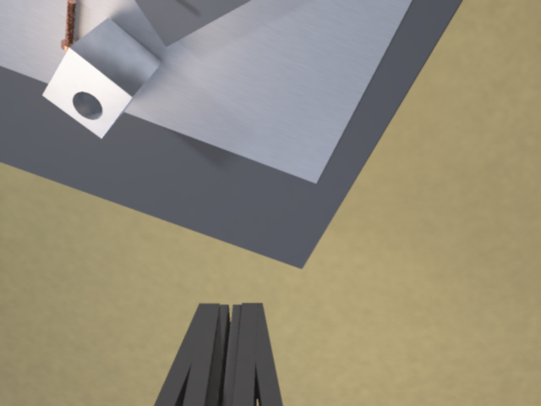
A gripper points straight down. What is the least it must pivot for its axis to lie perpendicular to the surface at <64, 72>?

Approximately 0 deg.

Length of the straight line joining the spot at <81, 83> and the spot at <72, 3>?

Approximately 9 cm.

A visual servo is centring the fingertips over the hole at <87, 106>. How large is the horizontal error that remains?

Approximately 25 cm.

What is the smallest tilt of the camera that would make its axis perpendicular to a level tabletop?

Approximately 42 deg.

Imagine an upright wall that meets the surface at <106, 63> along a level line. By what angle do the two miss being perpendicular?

Approximately 90 deg.

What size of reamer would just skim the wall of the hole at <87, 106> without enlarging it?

Approximately 3 cm.

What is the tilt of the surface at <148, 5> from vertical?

Approximately 90 deg.

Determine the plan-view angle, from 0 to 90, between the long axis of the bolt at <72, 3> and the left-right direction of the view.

Approximately 69 deg.

